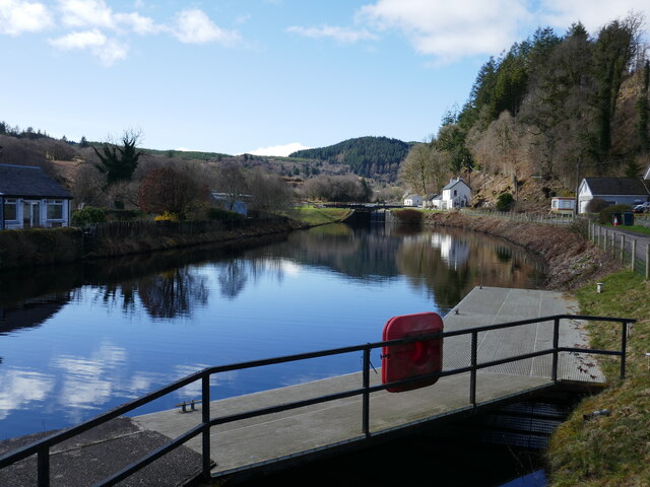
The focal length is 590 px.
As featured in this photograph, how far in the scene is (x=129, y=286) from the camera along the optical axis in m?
28.7

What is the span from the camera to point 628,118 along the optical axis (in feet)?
262

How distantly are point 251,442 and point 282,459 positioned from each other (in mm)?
628

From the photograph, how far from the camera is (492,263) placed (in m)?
39.0

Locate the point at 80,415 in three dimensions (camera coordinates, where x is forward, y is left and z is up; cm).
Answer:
(1115, 459, -323)

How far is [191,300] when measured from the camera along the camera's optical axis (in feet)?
82.4

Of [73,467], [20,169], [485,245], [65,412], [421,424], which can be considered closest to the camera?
[73,467]

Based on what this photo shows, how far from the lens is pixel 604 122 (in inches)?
2822

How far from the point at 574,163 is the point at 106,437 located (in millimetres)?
78961

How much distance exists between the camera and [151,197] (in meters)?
54.1

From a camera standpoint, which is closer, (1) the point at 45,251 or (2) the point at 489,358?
(2) the point at 489,358

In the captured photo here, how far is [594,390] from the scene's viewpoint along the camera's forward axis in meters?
9.38

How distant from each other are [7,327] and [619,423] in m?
18.4

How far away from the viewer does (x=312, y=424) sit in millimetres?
7633

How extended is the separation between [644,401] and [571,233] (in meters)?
35.1

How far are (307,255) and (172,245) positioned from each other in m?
11.9

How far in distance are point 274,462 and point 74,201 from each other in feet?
191

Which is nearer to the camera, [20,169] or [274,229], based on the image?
[20,169]

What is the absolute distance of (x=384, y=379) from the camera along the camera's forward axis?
798 cm

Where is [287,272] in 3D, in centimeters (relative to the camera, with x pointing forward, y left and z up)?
(3522, 220, -172)

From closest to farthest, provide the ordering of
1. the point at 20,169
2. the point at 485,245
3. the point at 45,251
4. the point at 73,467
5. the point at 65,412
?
1. the point at 73,467
2. the point at 65,412
3. the point at 45,251
4. the point at 20,169
5. the point at 485,245

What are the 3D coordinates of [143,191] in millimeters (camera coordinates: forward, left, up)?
(54312, 16597, 4788)

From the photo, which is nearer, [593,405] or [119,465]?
[119,465]
